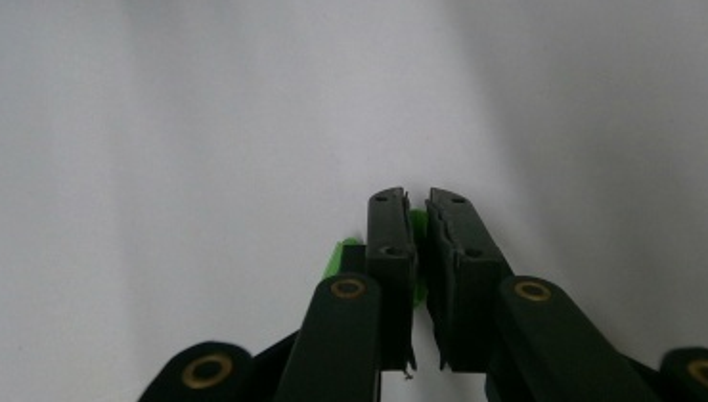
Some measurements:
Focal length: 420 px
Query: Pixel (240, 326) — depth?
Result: Approx. 0.116 metres
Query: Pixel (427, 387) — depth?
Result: Approx. 0.103 metres
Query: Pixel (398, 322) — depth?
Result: Approx. 0.074 metres
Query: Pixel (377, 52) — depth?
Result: Approx. 0.125 metres
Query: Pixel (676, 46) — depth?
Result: Approx. 0.108 metres
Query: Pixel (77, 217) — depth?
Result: Approx. 0.133 metres
